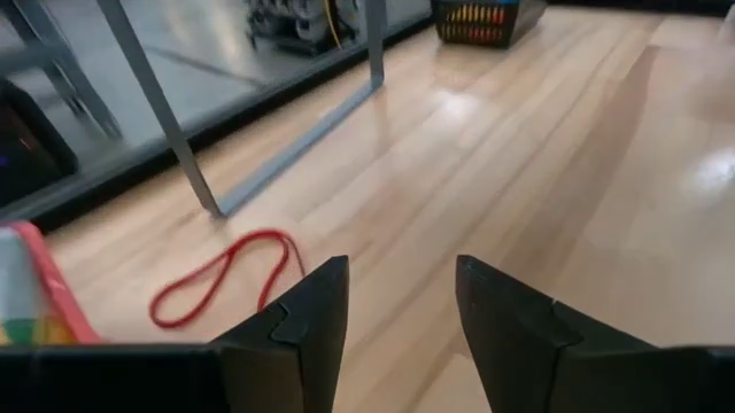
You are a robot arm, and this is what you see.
Input: Please say distance from gripper finger tip until the basket at [480, 22]. Measure in mm.
Output: 405 mm
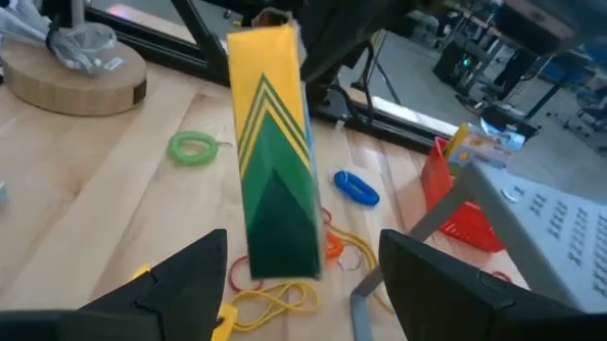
Input: Please say distance from gripper finger tip until the basket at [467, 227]. Measure in mm.
Output: 354 mm
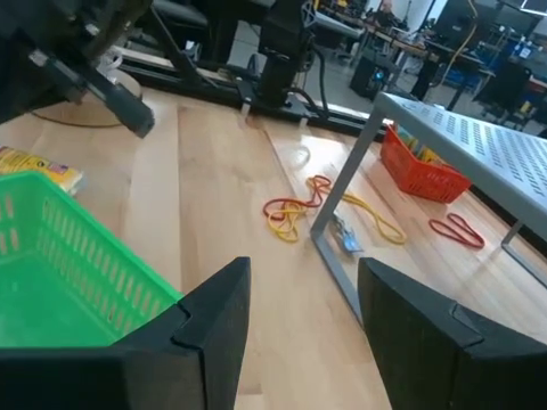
Input: Please say distance from gripper finger tip until the round wooden disc. Measure in mm.
Output: 391 mm
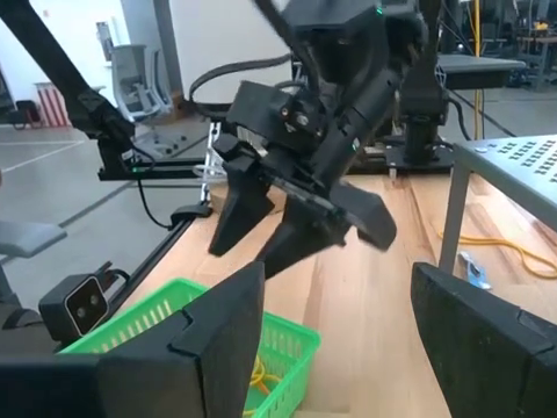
Input: Please say distance from gripper finger tip until the green basket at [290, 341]. Measure in mm.
Output: 182 mm
